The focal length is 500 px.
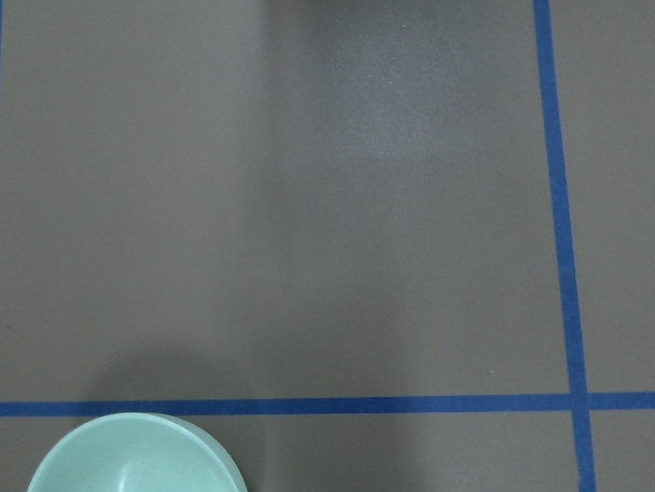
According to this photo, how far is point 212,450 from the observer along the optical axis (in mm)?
278

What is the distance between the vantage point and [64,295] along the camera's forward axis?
13.90 inches

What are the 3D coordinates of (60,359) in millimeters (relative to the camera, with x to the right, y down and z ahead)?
(-187, 80, 349)

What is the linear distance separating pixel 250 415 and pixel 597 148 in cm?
28.2

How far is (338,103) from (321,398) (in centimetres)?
19.8

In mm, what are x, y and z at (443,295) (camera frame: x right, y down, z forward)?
(74, 31, 319)

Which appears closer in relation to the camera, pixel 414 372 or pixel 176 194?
pixel 414 372

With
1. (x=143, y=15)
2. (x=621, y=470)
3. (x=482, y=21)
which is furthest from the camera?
(x=143, y=15)

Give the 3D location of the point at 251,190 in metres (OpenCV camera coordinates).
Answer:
(-0.052, -0.038, 0.343)

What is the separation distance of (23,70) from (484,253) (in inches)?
14.34

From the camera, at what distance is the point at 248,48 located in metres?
0.354

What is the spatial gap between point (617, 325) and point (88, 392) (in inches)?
13.73

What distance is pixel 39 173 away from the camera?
366mm

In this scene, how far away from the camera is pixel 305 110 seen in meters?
0.344

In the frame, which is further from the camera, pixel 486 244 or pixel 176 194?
pixel 176 194

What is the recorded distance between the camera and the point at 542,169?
31.9cm

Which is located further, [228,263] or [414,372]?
[228,263]

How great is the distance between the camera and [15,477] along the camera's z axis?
34.5 cm

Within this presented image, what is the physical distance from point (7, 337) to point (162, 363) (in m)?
0.120

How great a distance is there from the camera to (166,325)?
1.119 feet

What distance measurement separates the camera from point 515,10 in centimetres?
33.1

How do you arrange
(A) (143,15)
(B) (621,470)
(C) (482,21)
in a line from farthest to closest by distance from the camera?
(A) (143,15) > (C) (482,21) > (B) (621,470)

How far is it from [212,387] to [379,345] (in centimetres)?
11.5
